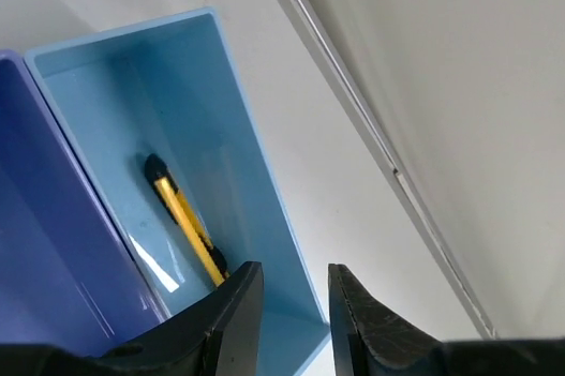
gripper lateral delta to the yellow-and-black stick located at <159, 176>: 7.2 centimeters to the left
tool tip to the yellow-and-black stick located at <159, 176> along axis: 7.5 centimeters
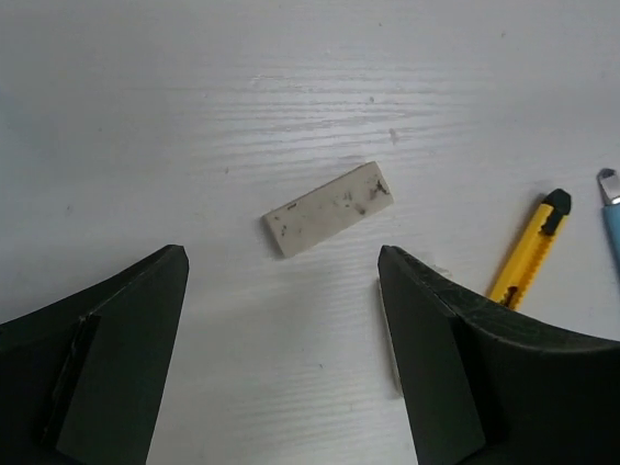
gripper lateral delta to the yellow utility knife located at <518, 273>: 11.3 centimeters to the right
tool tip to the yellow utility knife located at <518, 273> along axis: 2.4 centimeters
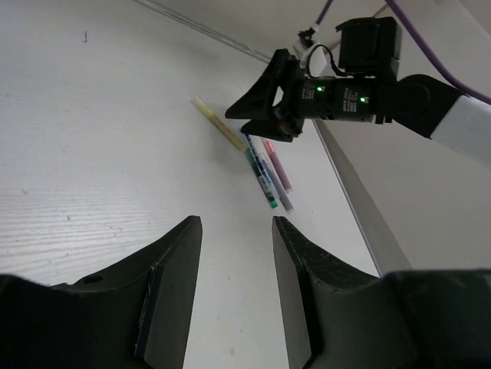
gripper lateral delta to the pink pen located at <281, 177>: 7.1 centimeters to the right
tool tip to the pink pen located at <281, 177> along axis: 28.9 centimeters
